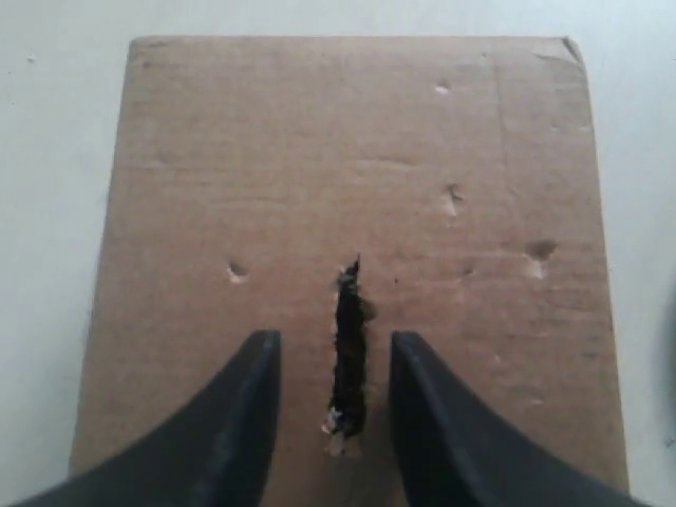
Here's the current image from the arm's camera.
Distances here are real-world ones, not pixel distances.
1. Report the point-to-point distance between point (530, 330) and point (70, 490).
roughly 10.6 cm
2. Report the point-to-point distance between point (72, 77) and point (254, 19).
roughly 10.0 cm
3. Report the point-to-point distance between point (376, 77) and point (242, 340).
roughly 8.5 cm
